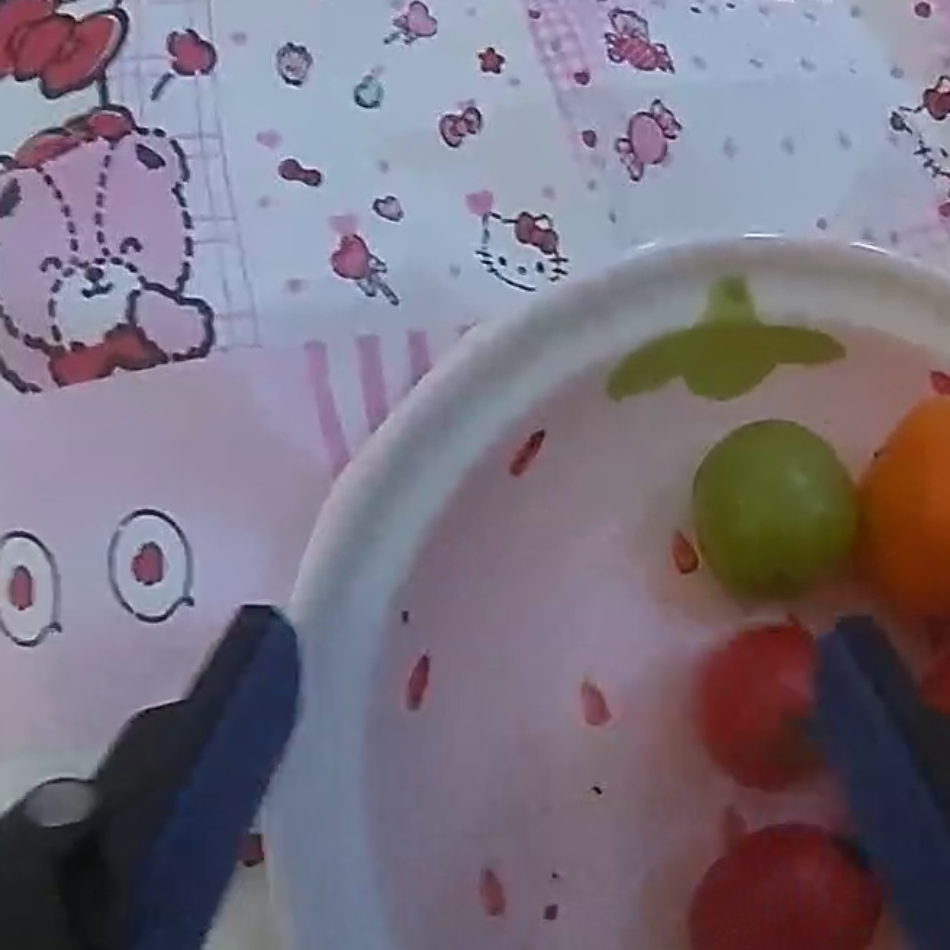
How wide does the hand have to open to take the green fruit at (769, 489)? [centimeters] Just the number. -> 3.0
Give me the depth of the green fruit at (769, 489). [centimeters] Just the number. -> 15.3
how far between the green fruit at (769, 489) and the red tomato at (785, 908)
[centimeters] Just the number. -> 7.3
